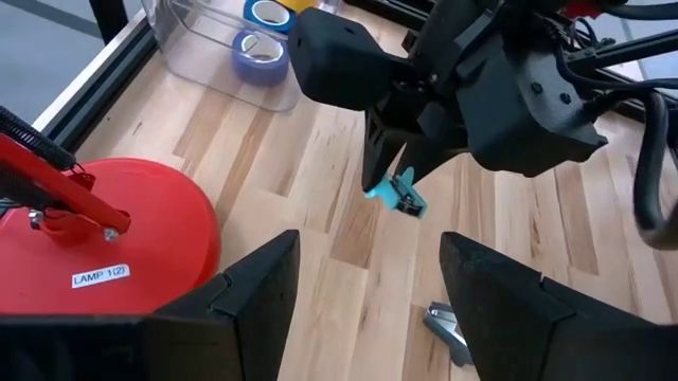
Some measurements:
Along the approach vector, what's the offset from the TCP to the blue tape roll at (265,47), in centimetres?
25.5 centimetres.
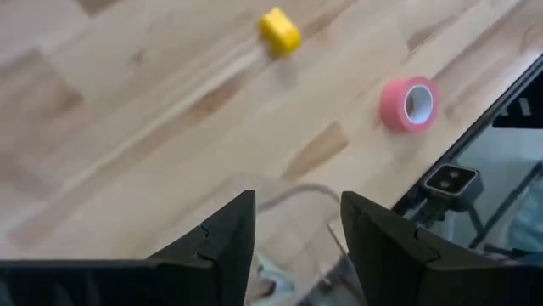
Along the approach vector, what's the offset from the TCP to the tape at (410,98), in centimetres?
22.6 centimetres.
